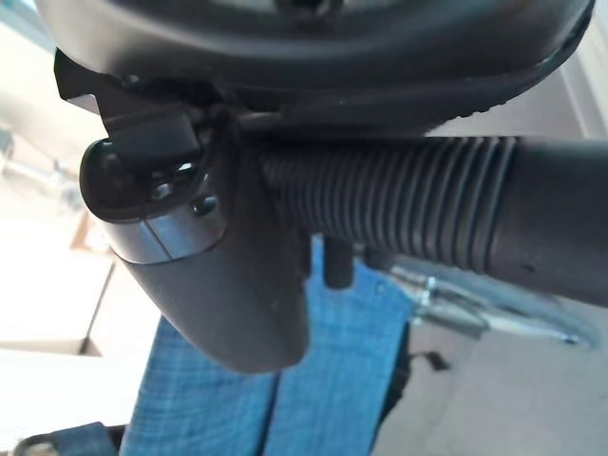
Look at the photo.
The estimated depth of the surface at (x=279, y=366) from the camera is 0.087 m.
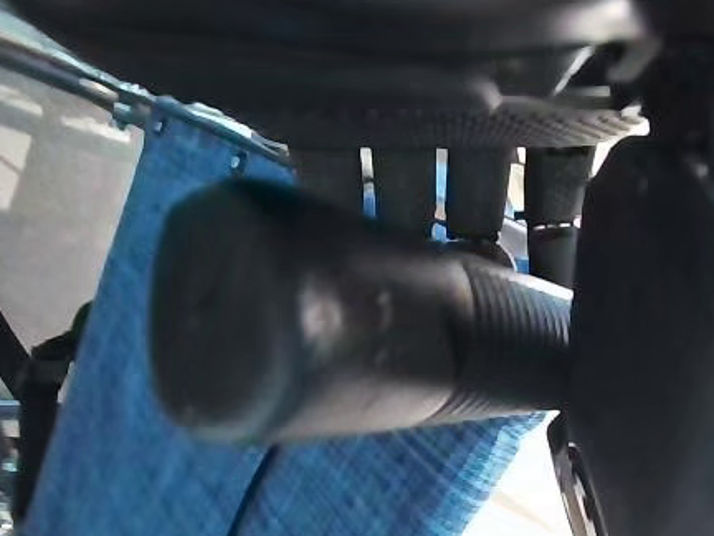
The estimated depth of the surface at (x=32, y=201) from the camera is 0.792 m.
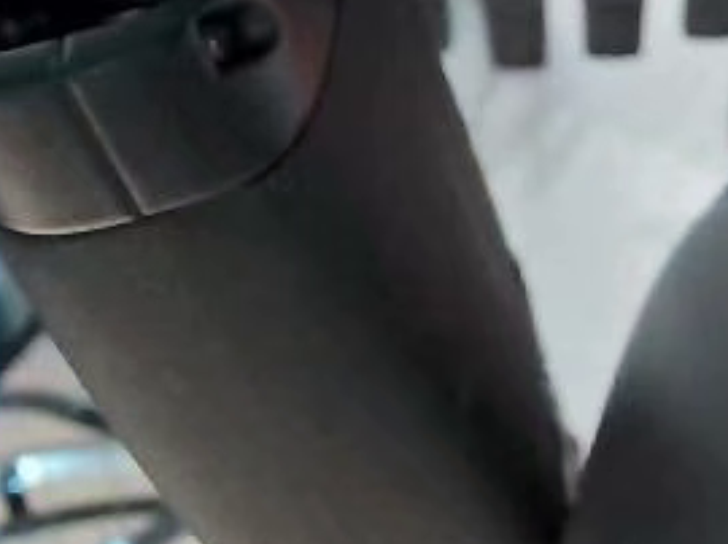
The estimated depth of the surface at (x=335, y=480) from the camera is 0.078 m.
